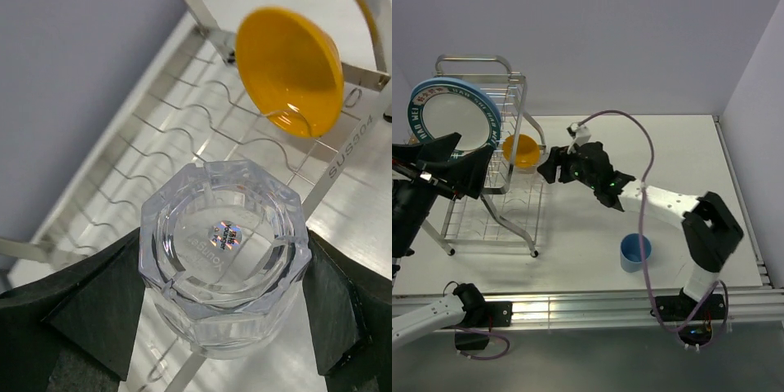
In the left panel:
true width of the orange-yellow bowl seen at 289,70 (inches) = 4.8
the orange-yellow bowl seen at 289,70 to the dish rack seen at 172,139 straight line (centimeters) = 22.5
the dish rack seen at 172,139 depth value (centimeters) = 49.1
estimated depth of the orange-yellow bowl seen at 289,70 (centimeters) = 33.2
